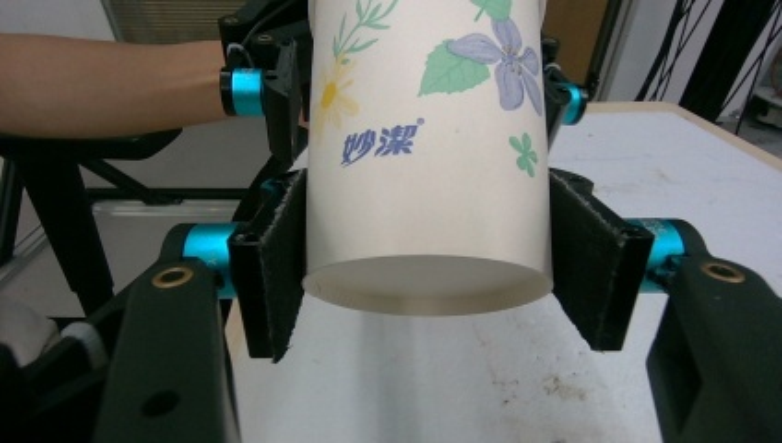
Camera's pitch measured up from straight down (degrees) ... 55
